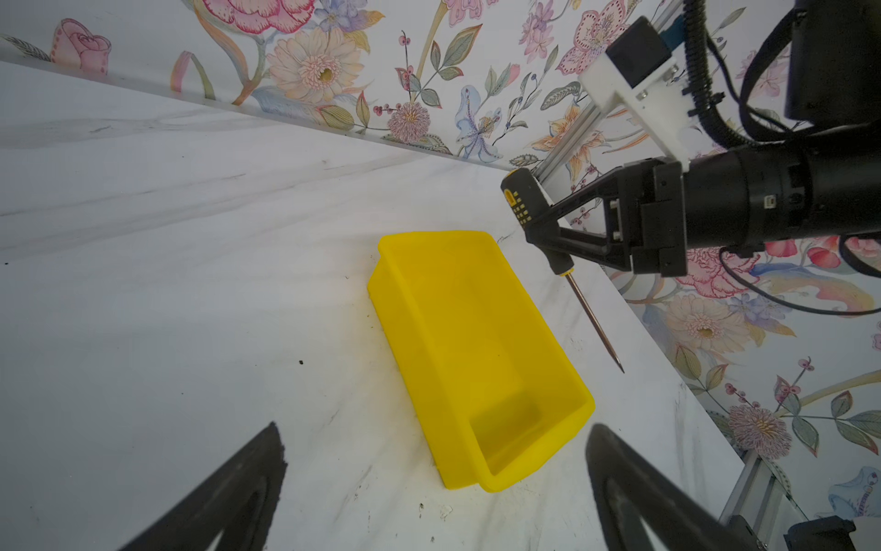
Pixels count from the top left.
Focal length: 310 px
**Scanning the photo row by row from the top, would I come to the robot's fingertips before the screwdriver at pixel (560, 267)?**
No

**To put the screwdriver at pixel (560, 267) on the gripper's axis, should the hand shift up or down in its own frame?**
Down

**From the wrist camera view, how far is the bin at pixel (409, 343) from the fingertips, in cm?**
20.1 cm

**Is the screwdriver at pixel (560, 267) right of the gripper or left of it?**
Right

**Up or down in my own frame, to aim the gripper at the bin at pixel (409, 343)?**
Down

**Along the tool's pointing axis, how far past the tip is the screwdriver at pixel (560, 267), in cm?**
16.5 cm

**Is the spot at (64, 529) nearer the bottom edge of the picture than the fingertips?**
Yes

